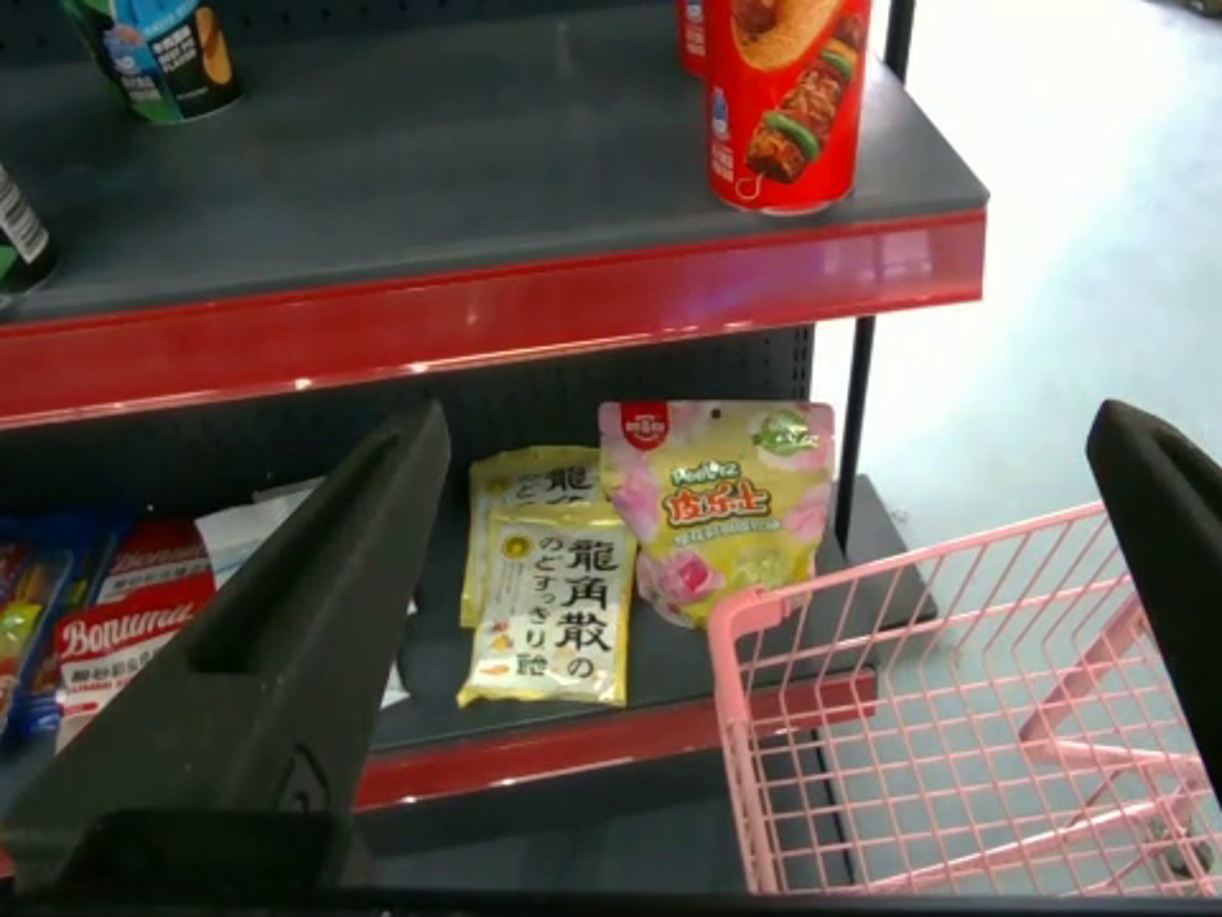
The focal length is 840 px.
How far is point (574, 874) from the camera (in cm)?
94.5
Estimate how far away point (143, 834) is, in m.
0.067
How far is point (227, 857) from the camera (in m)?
0.066
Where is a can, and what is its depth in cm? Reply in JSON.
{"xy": [785, 42], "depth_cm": 30.7}
